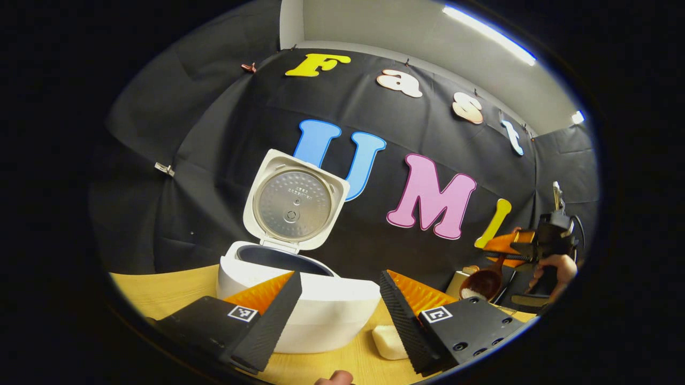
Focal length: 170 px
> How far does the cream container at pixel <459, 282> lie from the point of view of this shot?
568 mm
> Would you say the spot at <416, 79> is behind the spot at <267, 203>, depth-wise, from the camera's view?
Yes
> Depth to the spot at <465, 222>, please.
576 mm
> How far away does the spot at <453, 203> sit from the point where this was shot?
576 mm
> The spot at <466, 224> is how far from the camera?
584 mm
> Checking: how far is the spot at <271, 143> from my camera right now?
589 mm
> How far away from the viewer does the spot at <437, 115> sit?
604 mm
